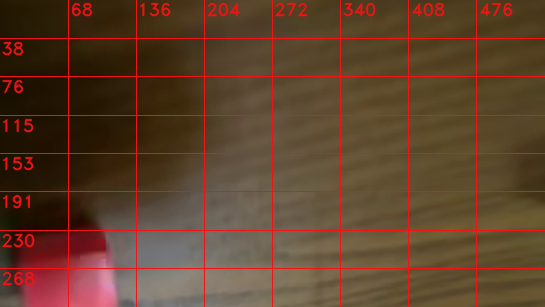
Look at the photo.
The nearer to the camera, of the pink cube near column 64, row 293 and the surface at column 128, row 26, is the pink cube near column 64, row 293.
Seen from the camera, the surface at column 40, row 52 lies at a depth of 152mm.
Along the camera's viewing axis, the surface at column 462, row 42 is 220mm out.
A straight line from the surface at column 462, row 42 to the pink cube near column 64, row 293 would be 175mm long.
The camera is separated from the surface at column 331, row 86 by 199mm.
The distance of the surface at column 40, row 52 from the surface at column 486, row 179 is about 182mm.
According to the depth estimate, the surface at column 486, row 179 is 233mm from the camera.
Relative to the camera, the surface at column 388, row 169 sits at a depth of 213mm.
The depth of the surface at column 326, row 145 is 201mm.
